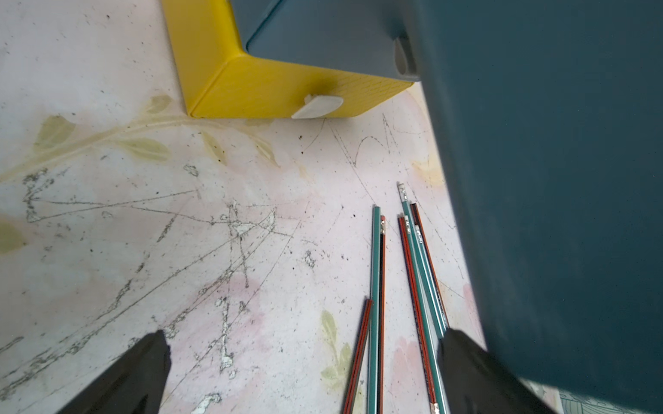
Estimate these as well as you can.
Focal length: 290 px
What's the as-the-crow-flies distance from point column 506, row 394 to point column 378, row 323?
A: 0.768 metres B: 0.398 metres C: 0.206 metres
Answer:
C
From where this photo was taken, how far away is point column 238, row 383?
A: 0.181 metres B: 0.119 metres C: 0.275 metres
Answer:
A
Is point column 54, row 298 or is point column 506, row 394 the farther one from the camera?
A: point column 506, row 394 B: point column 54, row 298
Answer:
B
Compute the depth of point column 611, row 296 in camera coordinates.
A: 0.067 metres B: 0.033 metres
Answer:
A
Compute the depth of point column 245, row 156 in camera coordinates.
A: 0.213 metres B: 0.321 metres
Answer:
A
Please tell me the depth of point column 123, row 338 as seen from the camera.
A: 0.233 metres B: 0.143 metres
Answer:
B
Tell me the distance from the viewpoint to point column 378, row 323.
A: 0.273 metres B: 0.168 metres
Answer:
A
